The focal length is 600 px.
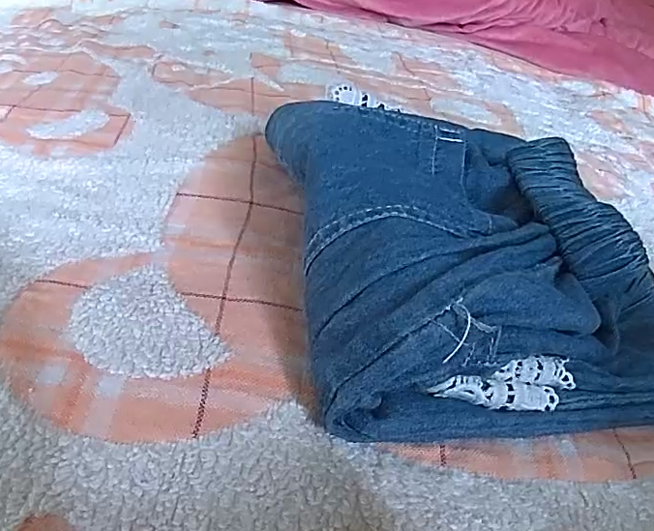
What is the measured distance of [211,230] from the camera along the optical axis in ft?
0.842

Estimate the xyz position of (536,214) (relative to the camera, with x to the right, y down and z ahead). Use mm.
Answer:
(85, -24, 236)

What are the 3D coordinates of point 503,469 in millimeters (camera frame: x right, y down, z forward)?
(57, 64, 177)

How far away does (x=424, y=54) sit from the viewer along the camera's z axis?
0.638 meters

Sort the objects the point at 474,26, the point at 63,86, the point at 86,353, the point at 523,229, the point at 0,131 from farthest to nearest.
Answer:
the point at 474,26, the point at 63,86, the point at 0,131, the point at 523,229, the point at 86,353

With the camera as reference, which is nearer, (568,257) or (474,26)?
(568,257)

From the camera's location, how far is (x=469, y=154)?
0.872ft

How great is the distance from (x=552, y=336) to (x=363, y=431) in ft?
0.223

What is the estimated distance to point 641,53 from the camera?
2.817 feet

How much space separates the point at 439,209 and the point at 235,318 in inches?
3.16

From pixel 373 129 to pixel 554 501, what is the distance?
0.564 feet

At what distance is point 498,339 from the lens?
166 millimetres

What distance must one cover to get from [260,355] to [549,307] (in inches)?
3.67

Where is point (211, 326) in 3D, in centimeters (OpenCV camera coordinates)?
(-3.9, 2.0, 20.1)

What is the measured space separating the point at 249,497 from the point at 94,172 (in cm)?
19.5

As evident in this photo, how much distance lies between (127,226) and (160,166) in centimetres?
5.9

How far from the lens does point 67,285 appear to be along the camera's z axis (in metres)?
0.206

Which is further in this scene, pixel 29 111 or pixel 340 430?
pixel 29 111

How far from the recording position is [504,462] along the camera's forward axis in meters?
0.180

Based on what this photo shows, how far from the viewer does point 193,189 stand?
0.283m

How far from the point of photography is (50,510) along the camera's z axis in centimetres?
13.4

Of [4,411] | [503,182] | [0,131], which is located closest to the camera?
[4,411]

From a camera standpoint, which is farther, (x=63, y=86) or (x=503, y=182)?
(x=63, y=86)
